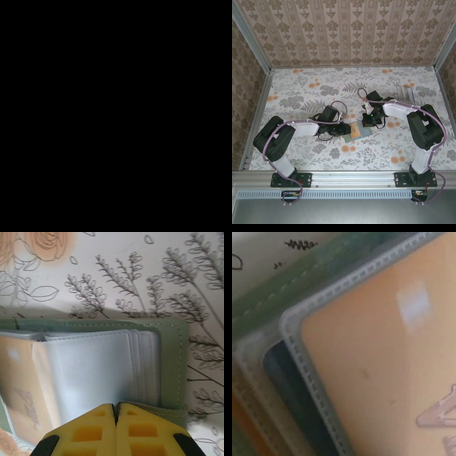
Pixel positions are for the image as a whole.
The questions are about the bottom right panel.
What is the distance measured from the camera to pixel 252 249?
8.5 centimetres

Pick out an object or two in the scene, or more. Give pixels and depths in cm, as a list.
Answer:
- orange VIP card (409, 398): 9.3 cm

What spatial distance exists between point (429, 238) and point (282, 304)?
0.036 m

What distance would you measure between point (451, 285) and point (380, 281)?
22 mm

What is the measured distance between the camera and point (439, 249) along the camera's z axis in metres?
0.094

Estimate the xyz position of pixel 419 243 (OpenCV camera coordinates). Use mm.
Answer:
(17, -22, 92)

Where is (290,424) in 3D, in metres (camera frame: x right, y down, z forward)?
(-0.010, 0.016, 0.080)

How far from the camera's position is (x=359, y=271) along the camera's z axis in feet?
0.275

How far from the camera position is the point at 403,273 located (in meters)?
0.089

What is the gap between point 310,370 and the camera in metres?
0.078

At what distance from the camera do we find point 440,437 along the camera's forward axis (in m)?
0.102

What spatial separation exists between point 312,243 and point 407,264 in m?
0.021

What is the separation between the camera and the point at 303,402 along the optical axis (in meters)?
0.080

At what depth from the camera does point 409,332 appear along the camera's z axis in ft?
0.299

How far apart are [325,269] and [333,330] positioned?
0.73 inches
